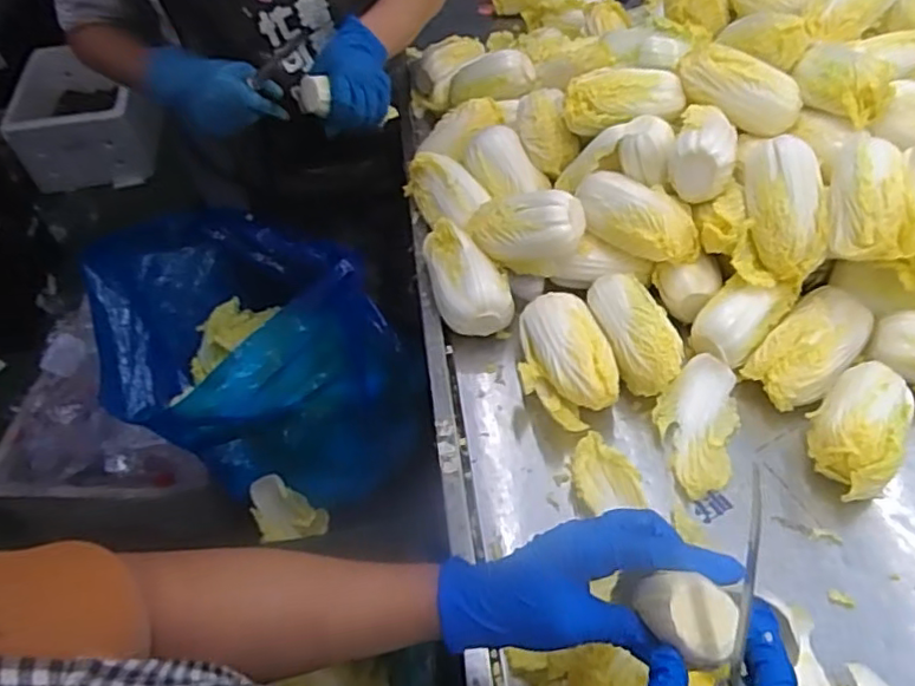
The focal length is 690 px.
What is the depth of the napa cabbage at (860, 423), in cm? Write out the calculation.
Opposite edges: (860, 363), (860, 501)
Actual size ~ 13.0 cm
Apparent size = 501 - 363 = 138 px
Depth = focal length * actual size / apparent size = 690 * 13.0 / 138 = 65.0 cm
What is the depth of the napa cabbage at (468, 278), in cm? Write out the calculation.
Opposite edges: (447, 219), (481, 337)
Actual size ~ 13.6 cm
Apparent size = sqrt((481 - 447)**2 + (337 - 219)**2) = 123 px
Depth = focal length * actual size / apparent size = 690 * 13.6 / 123 = 76.3 cm
